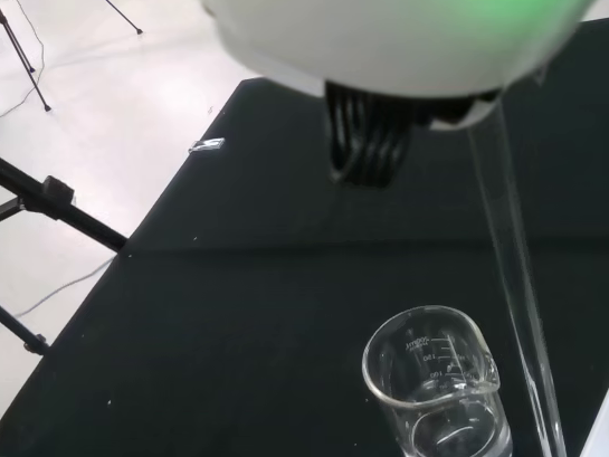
Which sits further from the lens, pixel column 149, row 197 or pixel column 68, row 129? pixel column 68, row 129
In terms of distance to the camera, which is greater: pixel column 576, row 400 or pixel column 241, row 415? pixel column 241, row 415
For the log: distance between pixel column 68, row 129 and pixel column 149, row 197, in cm? about 87.2 centimetres
Looking at this photo, what's the depth of pixel column 313, row 131, in cm? about 77.5 centimetres
